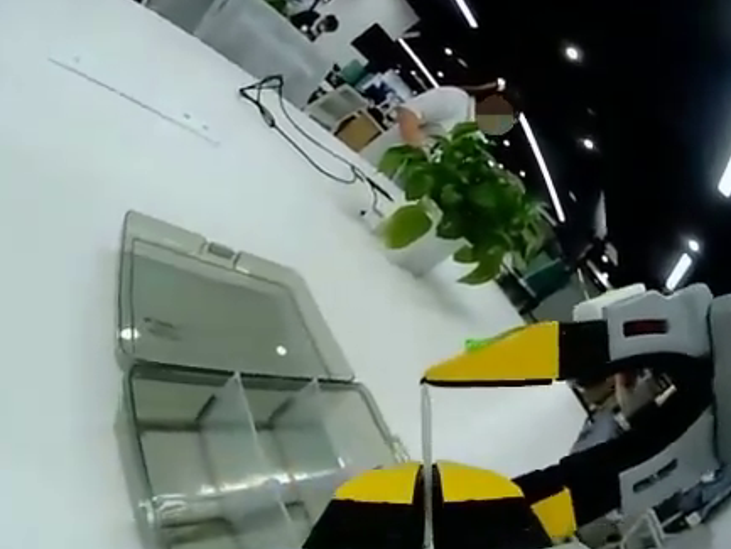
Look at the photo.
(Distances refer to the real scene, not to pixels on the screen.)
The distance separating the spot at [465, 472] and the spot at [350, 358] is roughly 25.2 cm.
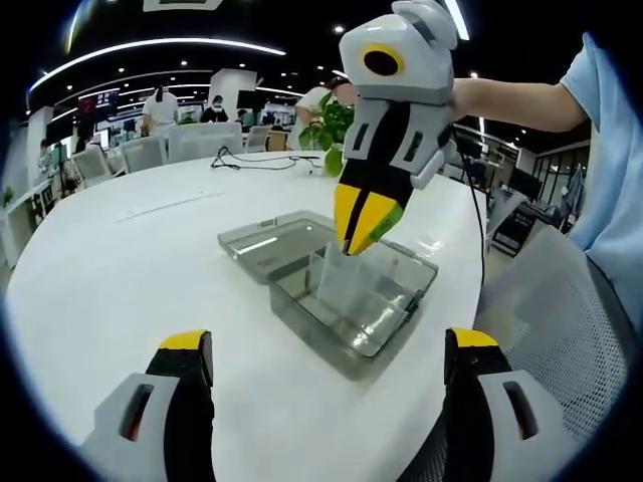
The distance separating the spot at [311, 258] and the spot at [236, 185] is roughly 43.7 cm.
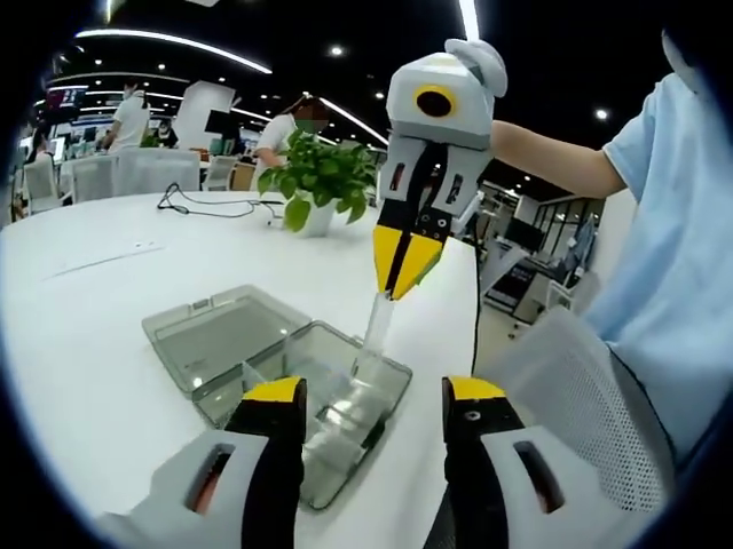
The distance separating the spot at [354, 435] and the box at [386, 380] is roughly 6.5 cm.
